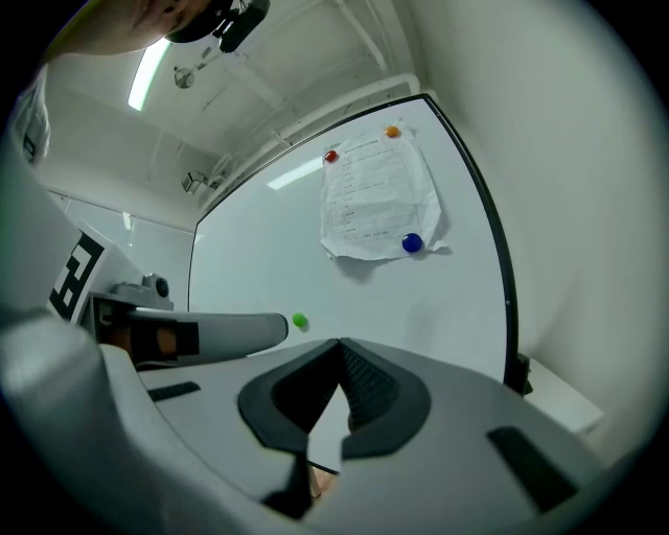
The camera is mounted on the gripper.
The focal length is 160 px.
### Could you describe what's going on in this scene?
A wide, fisheye view looks past a pale gripper with dark fingertips toward a whiteboard with a black frame. A wrinkled sheet of paper is held on the board by round magnets, and another magnet sits on its own lower down. The room has white walls, with pipes and a bright light on the ceiling.

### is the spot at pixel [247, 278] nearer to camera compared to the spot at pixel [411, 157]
no

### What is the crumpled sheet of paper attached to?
The whiteboard

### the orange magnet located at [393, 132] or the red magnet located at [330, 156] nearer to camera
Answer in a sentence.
For the orange magnet located at [393, 132] versus the red magnet located at [330, 156], closer to the camera is the orange magnet.

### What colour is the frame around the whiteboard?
Black

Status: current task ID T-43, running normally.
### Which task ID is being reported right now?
The current task ID is T-43.

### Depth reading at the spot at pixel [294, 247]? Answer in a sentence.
The camera is separated from the spot at pixel [294, 247] by 33.5 cm.

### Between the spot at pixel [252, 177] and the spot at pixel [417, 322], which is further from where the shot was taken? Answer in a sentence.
Checking the spot at pixel [417, 322] against the spot at pixel [252, 177], the farther from the camera turns out to be the spot at pixel [252, 177].

